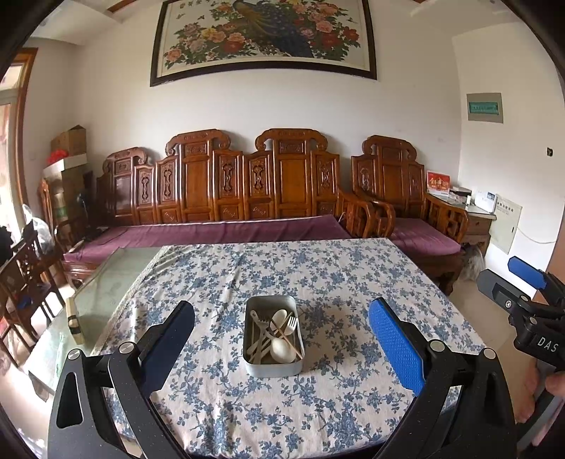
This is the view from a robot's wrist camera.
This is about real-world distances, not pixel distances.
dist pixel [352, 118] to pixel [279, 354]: 165 cm.
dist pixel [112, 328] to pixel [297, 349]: 52 cm.
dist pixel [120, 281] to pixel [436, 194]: 226 cm.
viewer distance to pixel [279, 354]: 41 cm.
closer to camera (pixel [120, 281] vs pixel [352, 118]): Pixel [120, 281].
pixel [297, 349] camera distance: 45 cm.
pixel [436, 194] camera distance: 155 cm.
